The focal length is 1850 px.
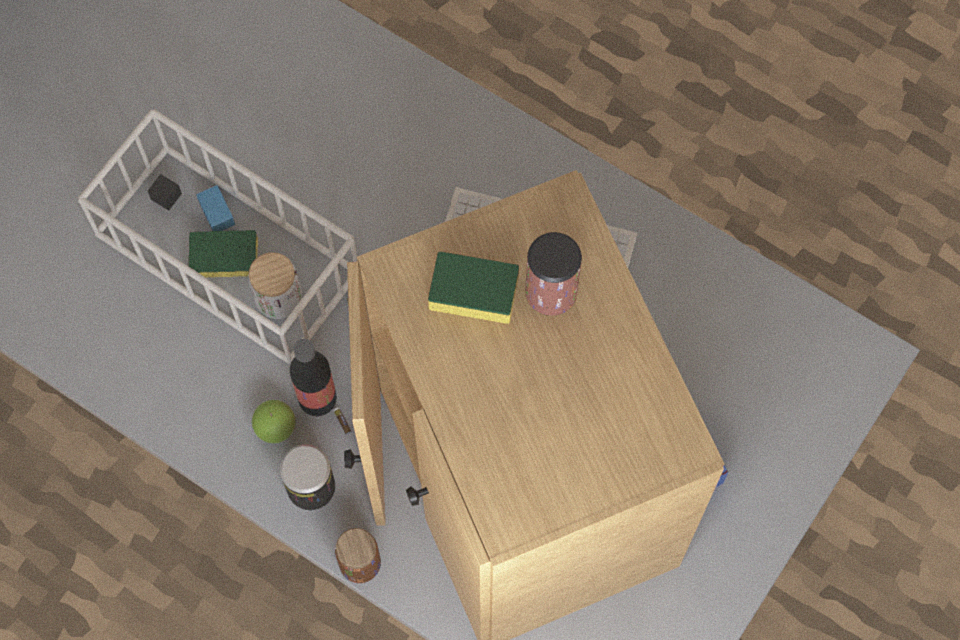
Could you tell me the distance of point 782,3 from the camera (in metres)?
4.035

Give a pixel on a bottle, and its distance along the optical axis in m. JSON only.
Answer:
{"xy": [312, 379], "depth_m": 2.707}

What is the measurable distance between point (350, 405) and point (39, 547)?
3.468 ft

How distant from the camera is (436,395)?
229.3cm

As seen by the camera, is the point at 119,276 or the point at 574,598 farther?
the point at 119,276

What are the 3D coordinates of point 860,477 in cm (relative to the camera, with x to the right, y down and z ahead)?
(75.5, 31.2, 366.5)

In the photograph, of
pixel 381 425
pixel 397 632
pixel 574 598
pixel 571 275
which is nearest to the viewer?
pixel 571 275

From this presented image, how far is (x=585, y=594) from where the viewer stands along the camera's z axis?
265.2 cm

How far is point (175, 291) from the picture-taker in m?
2.924

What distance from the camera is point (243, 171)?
2.838 meters

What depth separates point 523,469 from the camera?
226.0cm

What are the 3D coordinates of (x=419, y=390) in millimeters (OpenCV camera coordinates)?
(-75, 88, 2295)

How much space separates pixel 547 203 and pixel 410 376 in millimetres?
292

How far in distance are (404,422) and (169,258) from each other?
435 millimetres

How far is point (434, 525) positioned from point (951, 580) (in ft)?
4.488

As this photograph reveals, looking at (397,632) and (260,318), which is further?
(397,632)

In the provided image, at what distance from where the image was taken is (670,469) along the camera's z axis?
2.260 metres

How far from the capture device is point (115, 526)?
3.634 metres
